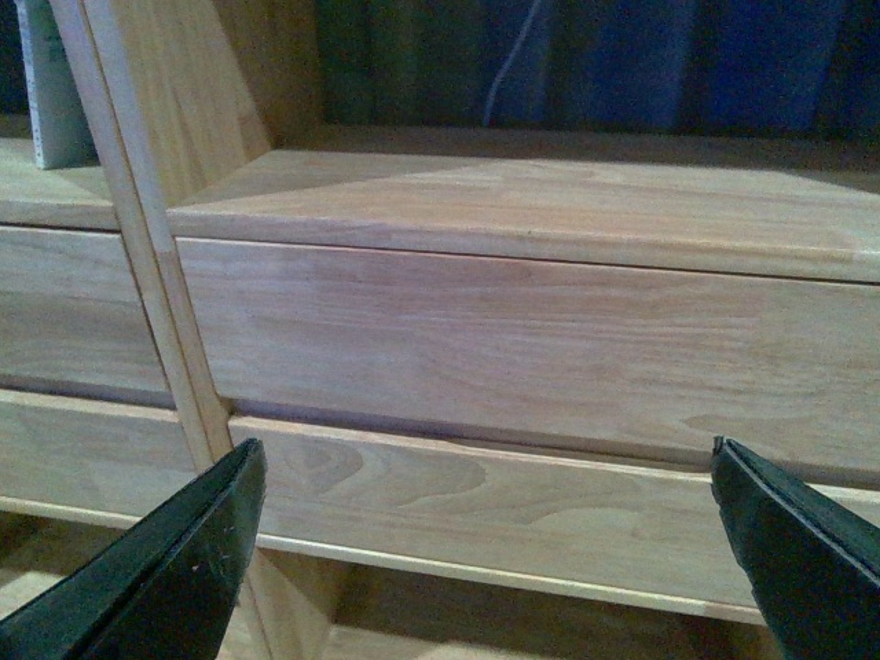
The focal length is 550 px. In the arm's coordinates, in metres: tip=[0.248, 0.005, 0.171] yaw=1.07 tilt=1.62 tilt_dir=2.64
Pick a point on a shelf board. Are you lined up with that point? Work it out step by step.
Shelf board: pixel (756, 206)
Going straight down, the gripper lands at: (481, 609)
Gap right in the image: about 0.195 m
Gap up in the image: about 0.274 m
Image right, in the arm's axes = (cos(yaw), sin(yaw)) = (cos(1.07), sin(1.07)) = (0.480, 0.877)
Image up, in the arm's axes = (-sin(yaw), cos(yaw)) = (-0.877, 0.480)
Move = gap right * image right + gap up * image up = 0.195 * (0.480, 0.877) + 0.274 * (-0.877, 0.480) = (-0.147, 0.303) m
Goal = tip + move = (0.248, 0.005) + (-0.147, 0.303) = (0.101, 0.308) m
Length of the move = sqrt((-0.147)^2 + 0.303^2) = 0.337 m
Lined up (within 0.02 m)? 0.337 >= 0.02, so no
